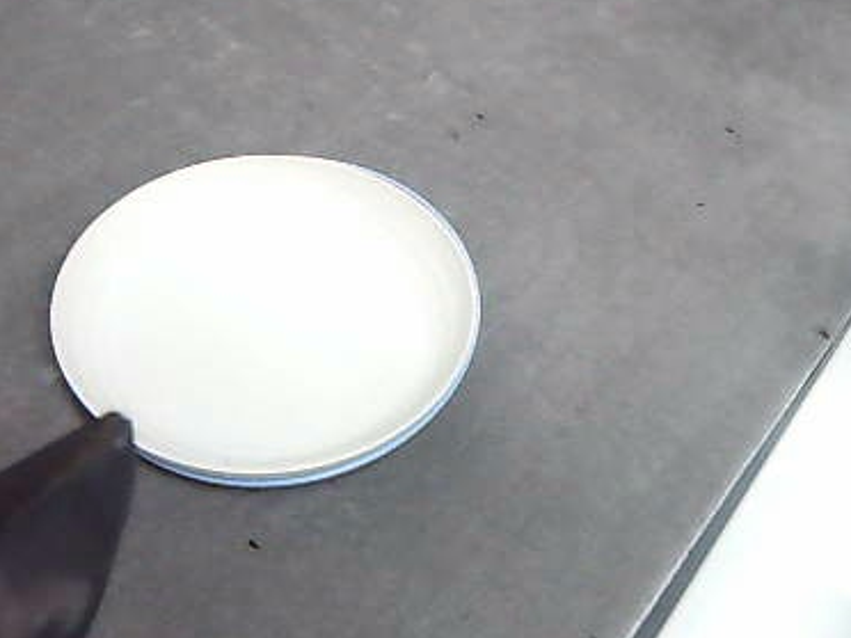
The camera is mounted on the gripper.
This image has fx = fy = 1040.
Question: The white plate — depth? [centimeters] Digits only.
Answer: 54.6

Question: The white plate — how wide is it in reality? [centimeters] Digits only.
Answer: 21.2

